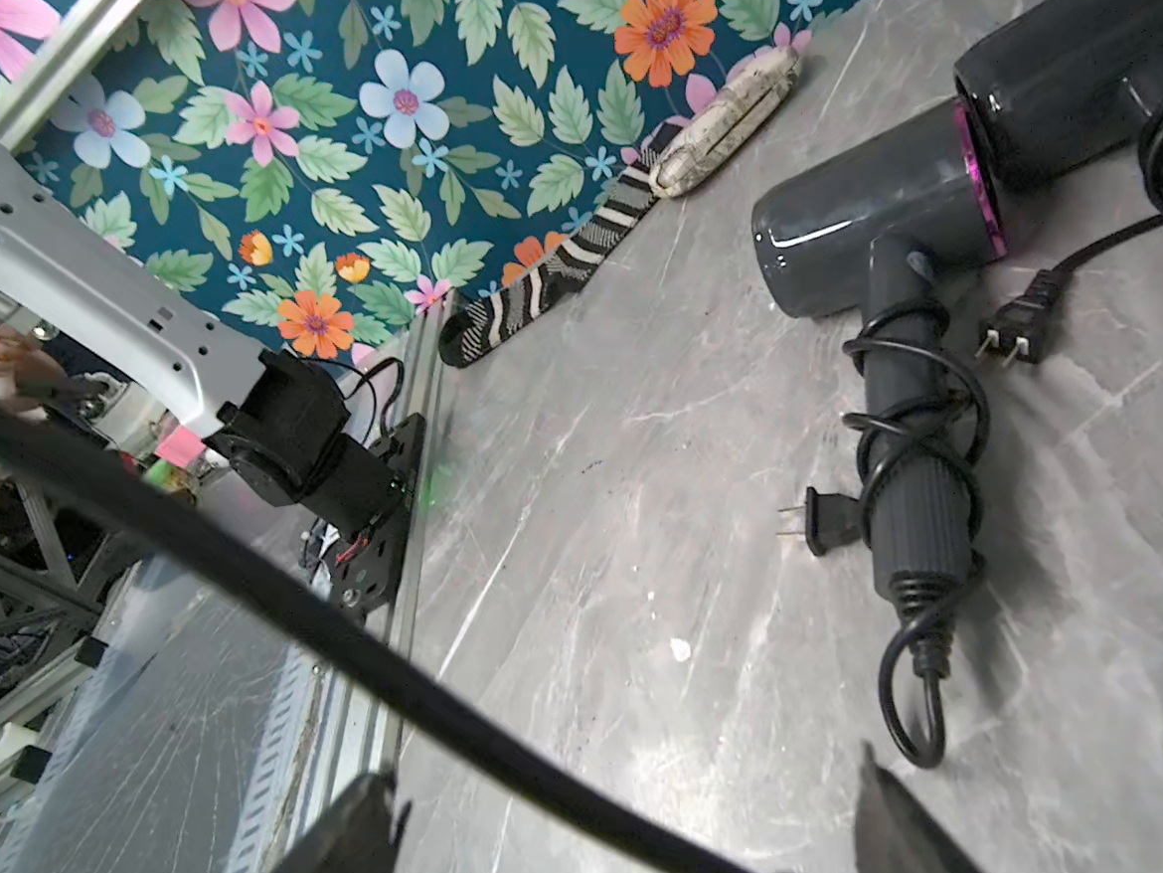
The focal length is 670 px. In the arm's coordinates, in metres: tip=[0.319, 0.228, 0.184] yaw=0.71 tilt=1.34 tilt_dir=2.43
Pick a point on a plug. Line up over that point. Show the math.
Plug: at (830, 514)
Going straight down, the gripper lands at: (603, 807)
Error right in the image ≈ 0.018 m
Error up in the image ≈ 0.161 m
Image right, in the arm's axes = (cos(yaw), sin(yaw)) = (cos(0.71), sin(0.71)) = (0.758, 0.652)
Image up, in the arm's axes = (-sin(yaw), cos(yaw)) = (-0.652, 0.758)
Move = error right × image right + error up × image up = 0.018 × (0.758, 0.652) + 0.161 × (-0.652, 0.758) = (-0.091, 0.134) m
Goal = tip + move = (0.319, 0.228) + (-0.091, 0.134) = (0.228, 0.362) m
Length of the move = √((-0.091)² + 0.134²) = 0.162 m
Lined up already (within 0.02 m)? 0.162 ≥ 0.02, so no
